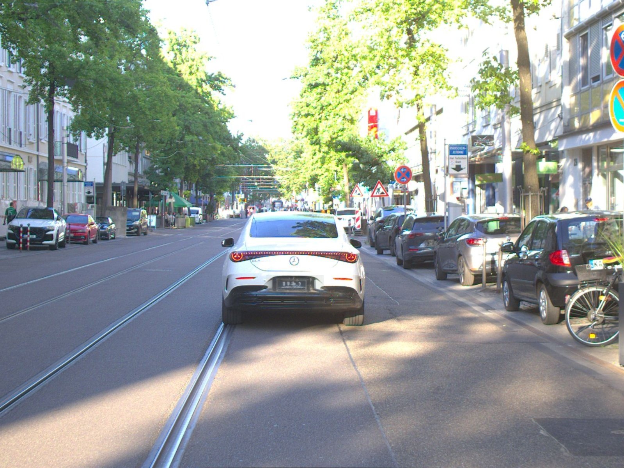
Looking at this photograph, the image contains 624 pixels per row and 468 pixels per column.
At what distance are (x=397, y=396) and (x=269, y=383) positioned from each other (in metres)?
1.18

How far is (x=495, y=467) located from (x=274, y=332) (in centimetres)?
835

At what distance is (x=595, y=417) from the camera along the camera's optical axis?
10047 millimetres

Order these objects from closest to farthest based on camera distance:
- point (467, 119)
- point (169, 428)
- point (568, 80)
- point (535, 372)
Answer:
point (169, 428), point (535, 372), point (568, 80), point (467, 119)

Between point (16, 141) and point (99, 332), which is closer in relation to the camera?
point (99, 332)

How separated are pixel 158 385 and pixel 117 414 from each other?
58.5 inches

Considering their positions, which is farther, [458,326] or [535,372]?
[458,326]

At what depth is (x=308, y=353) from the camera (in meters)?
14.1

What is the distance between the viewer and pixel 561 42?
4177 centimetres

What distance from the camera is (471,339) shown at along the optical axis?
16121 mm

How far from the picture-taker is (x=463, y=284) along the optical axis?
1122 inches

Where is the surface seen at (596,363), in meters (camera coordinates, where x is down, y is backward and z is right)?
(1.34, -13.90, 2.95)

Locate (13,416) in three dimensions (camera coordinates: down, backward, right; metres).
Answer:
(1.31, -9.66, -2.16)

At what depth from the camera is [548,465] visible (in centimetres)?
807

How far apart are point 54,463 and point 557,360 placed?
766cm

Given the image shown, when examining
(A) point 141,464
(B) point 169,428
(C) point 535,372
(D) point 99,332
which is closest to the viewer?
(A) point 141,464

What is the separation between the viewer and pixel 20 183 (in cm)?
7100

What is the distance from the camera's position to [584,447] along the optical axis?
28.6 feet

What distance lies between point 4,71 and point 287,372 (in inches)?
2272

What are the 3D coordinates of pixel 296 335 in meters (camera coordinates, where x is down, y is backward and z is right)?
(1.20, -15.93, -0.18)

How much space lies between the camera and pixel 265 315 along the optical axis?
16490 mm

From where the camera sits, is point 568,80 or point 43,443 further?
point 568,80

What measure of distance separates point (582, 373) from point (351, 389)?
9.30ft
